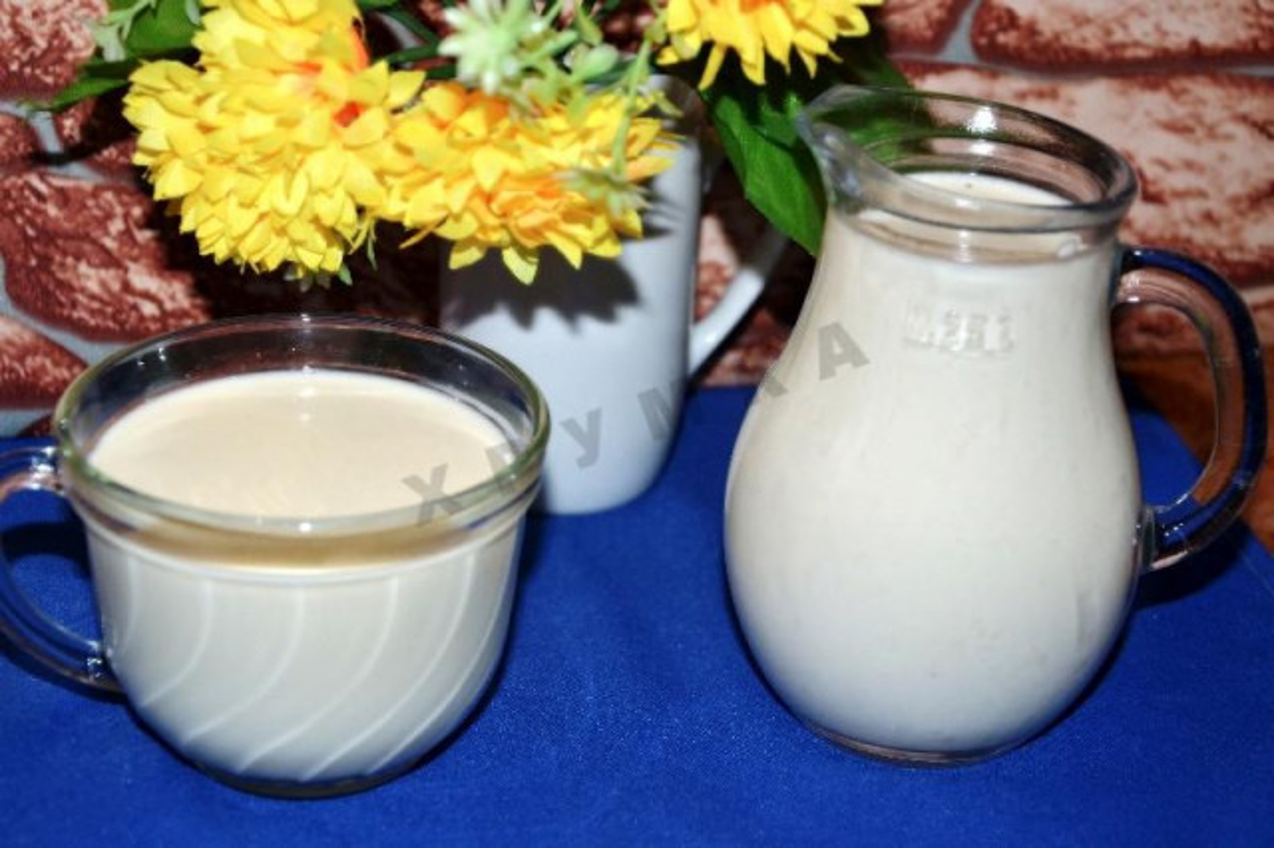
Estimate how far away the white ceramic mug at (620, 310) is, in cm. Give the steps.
Edge pixels: (694, 130), (549, 511)
Real span ≈ 18.8 cm
Span in pixels = √((694 - 549)² + (511 - 130)²) = 408 px
Focal length ≈ 1670 px
Distance = focal length · real span / span in pixels = 1670 · 18.8 / 408 = 77.0 cm
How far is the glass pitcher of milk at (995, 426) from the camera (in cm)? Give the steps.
Edge pixels: (983, 99), (983, 757)
Real span ≈ 24.1 cm
Span in pixels = 757 - 99 = 658 px
Distance = focal length · real span / span in pixels = 1670 · 24.1 / 658 = 61.2 cm
